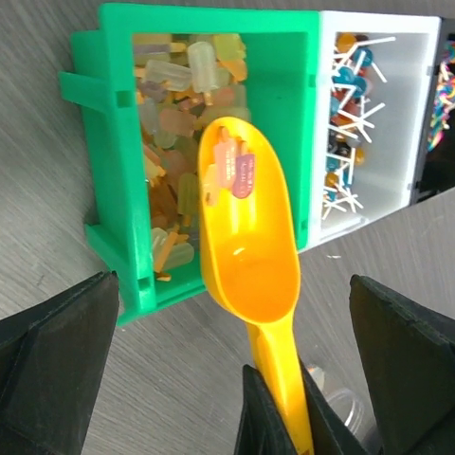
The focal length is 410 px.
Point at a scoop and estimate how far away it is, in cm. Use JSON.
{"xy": [249, 255], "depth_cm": 25.5}
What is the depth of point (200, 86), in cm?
23.5
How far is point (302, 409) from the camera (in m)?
0.257
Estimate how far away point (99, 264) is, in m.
0.272
